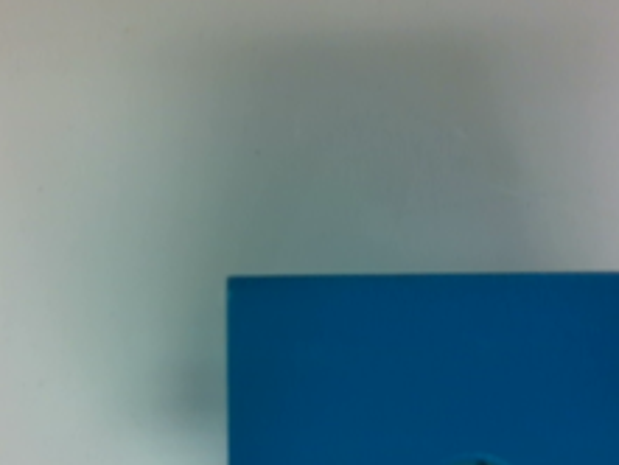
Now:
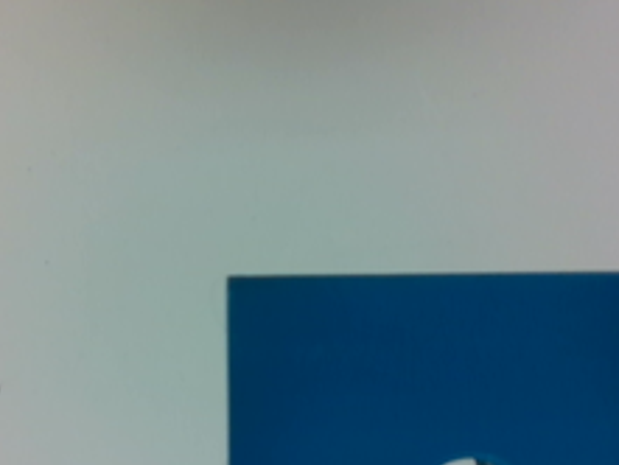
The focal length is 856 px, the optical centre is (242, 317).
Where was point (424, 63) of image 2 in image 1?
out of view
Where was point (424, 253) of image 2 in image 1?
[560, 227]
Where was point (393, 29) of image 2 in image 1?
out of view
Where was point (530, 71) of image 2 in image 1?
out of view
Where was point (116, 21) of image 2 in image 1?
out of view
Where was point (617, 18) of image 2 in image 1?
out of view
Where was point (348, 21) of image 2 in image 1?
out of view
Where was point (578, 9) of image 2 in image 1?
out of view
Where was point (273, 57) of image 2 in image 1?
out of view
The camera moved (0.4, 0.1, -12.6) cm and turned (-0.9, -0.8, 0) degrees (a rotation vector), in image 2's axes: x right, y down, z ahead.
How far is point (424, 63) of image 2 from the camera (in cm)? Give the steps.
Match in image 1: out of view, so can't triangulate
Depth by eye: about 29.6 cm
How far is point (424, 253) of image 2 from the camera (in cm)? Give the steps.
Match in image 1: (560, 227)
Lens distortion: small
With the camera's turn undone = (560, 227) rotated by (0.9, 0.8, 0) degrees = (574, 213)
Disparity in x = 574 - 424 = 150 px
Pixels from centre = 574 - 242 = 332 px
Depth = (focal length * move right - pixels from centre * move ahead) / disparity = (856 * 0.4 - 332 * (-12.6)) / 150 = (342.4 - (-4183.2)) / 150 = 4525.6 / 150 = 30.2 cm
